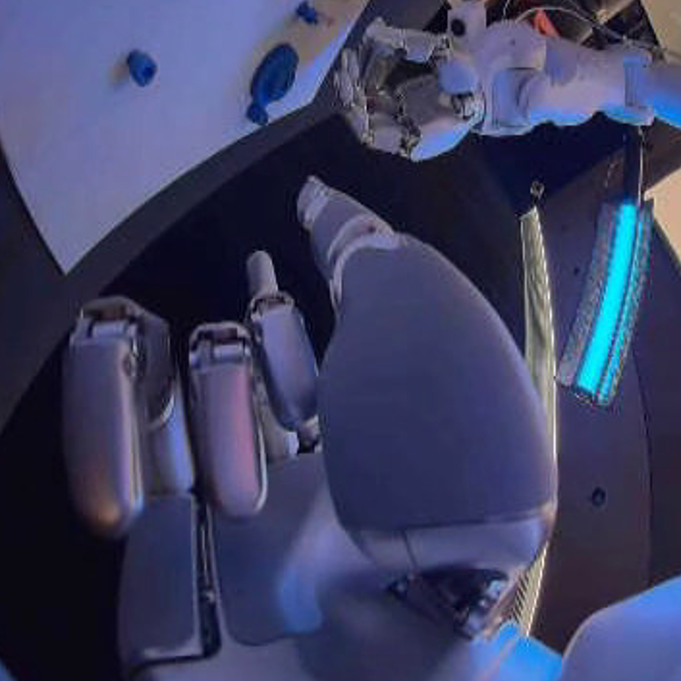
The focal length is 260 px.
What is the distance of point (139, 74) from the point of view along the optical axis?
0.077 m

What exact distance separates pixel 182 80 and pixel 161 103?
0.021m

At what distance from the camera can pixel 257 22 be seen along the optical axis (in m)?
0.136

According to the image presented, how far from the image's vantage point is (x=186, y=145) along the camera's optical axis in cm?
18.7

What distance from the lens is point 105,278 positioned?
0.210m

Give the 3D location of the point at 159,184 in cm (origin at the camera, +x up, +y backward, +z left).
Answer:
(11.4, -19.1, 17.5)

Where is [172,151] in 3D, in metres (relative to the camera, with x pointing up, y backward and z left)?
(0.132, -0.177, 0.153)

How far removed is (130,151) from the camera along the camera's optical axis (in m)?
0.132

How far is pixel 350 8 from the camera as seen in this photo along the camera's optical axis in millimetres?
205

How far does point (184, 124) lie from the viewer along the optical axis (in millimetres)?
164

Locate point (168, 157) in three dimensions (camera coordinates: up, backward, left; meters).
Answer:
(0.128, -0.178, 0.157)

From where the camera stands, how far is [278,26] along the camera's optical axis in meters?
0.156

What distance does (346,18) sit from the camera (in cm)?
21.8
